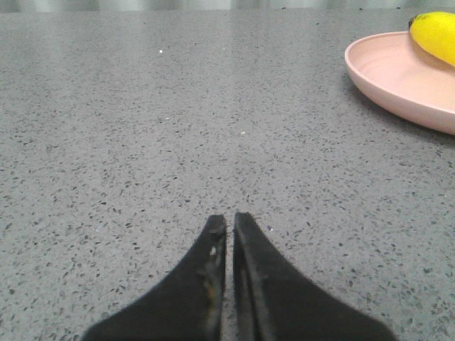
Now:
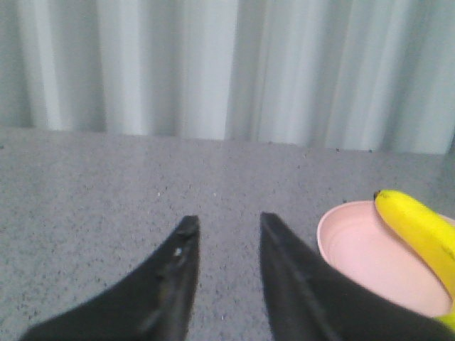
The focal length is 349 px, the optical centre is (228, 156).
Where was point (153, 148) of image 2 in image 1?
[152, 19]
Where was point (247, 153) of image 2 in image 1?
[258, 18]
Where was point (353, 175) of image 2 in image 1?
[381, 26]
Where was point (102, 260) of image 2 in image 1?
[102, 101]
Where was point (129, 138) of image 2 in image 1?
[124, 13]
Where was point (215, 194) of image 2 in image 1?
[224, 49]
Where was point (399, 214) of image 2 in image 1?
[441, 33]
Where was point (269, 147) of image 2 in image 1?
[282, 12]
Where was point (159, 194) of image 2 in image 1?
[161, 52]
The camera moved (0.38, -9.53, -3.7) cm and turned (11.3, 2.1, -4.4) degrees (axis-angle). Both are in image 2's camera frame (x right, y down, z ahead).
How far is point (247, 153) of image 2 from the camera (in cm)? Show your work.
Match in image 1: (258, 18)
Lens distortion: small
With the camera's turn undone = (258, 18) rotated by (-11.3, -2.1, 4.4) degrees = (251, 95)
Parallax in y = 95 - 153 = -58 px
Pixels from centre = 95 - 156 = -61 px
Depth = (focal length × move down - pixels from centre × move ahead) / parallax = (349 × (-9.53) - (-61) × (-3.7)) / (-58) = (-3325.97 - 225.7) / (-58) = -3551.67 / (-58) = 61.2 cm
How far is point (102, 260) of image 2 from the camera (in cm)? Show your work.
Match in image 1: (102, 101)
Lens distortion: small
With the camera's turn undone = (102, 101) rotated by (-11.3, -2.1, 4.4) degrees = (91, 160)
Parallax in y = 160 - 260 = -100 px
Pixels from centre = 160 - 156 = 4 px
Depth = (focal length × move down - pixels from centre × move ahead) / parallax = (349 × (-9.53) - 4 × (-3.7)) / (-100) = (-3325.97 - (-14.8)) / (-100) = -3311.17 / (-100) = 33.1 cm
